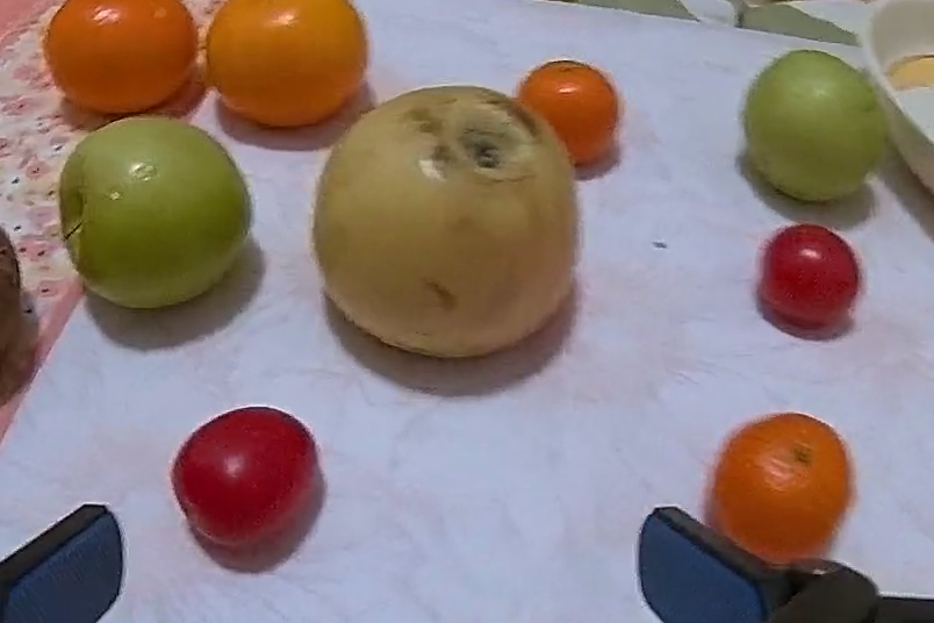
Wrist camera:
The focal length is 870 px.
Say the depth of the smooth red tomato at pixel <243, 474>.
(A) 2.6 inches
(B) 7.4 inches
(C) 4.3 inches
(D) 1.5 inches
=> B
For this image, determine the depth of the large yellow-brown pear-like fruit.
(A) 7.9 inches
(B) 11.9 inches
(C) 5.2 inches
(D) 3.5 inches
=> A
What gripper opening do I need for the smooth red tomato at pixel <243, 474>?
(A) 0.8 inches
(B) 0.5 inches
(C) 1.3 inches
=> C
Would you say the large yellow-brown pear-like fruit is wider than 5.7 inches?
(A) Yes
(B) No
=> B
